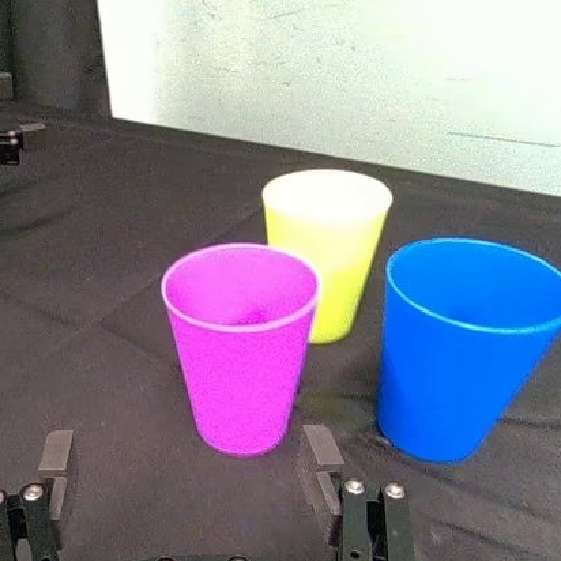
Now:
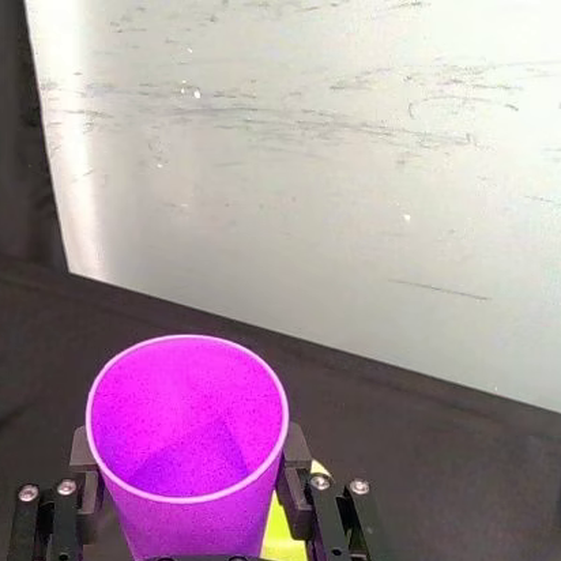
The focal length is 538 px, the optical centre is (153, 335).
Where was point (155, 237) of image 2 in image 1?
[204, 106]
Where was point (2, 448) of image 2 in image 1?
[50, 233]
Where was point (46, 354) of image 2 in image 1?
[94, 172]
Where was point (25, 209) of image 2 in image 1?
[73, 69]
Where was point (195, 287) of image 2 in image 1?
hidden
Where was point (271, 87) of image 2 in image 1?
out of view
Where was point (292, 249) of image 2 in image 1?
[345, 107]
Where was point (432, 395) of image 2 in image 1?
[483, 197]
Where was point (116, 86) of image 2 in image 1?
out of view
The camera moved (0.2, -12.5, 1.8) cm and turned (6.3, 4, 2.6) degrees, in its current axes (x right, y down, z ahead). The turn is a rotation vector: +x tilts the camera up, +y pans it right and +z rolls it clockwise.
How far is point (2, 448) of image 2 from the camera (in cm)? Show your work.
Match in image 1: (50, 233)
Lens distortion: small
Corrected for the turn = (50, 233) rotated by (-6.3, -4, -2.6) degrees = (9, 298)
Shift in y = 298 - 448 = -150 px
Pixels from centre = 298 - 335 = -37 px
Depth = (focal length * move down - pixels from centre * move ahead) / shift = (538 * (-12.5) - (-37) * 1.8) / (-150) = (-6725 - (-66.6)) / (-150) = -6658.4 / (-150) = 44.4 cm
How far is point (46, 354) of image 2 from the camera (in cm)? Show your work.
Match in image 1: (94, 172)
Lens distortion: small
Corrected for the turn = (94, 172) rotated by (-6.3, -4, -2.6) degrees = (52, 237)
Shift in y = 237 - 354 = -117 px
Pixels from centre = 237 - 335 = -98 px
Depth = (focal length * move down - pixels from centre * move ahead) / shift = (538 * (-12.5) - (-98) * 1.8) / (-117) = (-6725 - (-176.4)) / (-117) = -6548.6 / (-117) = 56.0 cm
